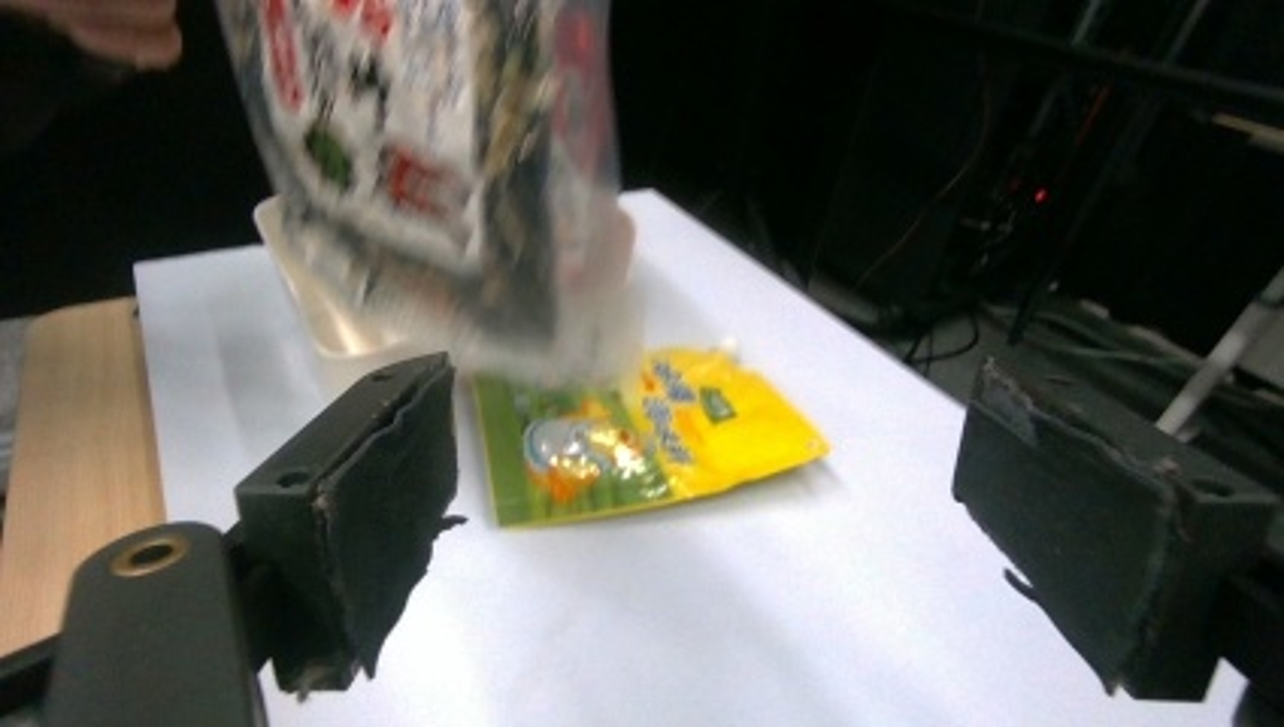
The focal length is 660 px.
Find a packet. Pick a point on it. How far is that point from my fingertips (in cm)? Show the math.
Where the fingertips would meet: pixel (692, 401), depth: about 11.2 cm
Packet: pixel (649, 443), depth: about 39.8 cm
Ahead = object depth - fingertip depth = 39.8 - 11.2 = 28.6 cm
Right of the fingertips: about -0.3 cm
Down from the fingertips: about 4.2 cm
Total distance = sqrt(ahead^2 + right^2 + down^2) = sqrt(28.6^2 + (-0.3)^2 + 4.2^2) = 28.9 cm
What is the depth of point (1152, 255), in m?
1.749
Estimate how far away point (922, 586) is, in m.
0.359
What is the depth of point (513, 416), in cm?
40.3
